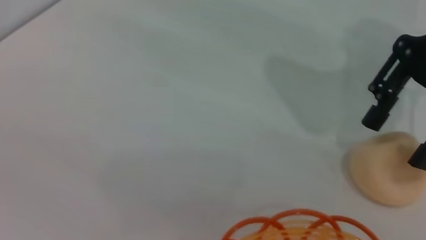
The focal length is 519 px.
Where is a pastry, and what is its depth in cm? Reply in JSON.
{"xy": [387, 167], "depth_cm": 40.0}
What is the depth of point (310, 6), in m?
0.615
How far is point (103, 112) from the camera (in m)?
0.413
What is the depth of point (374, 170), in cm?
40.2
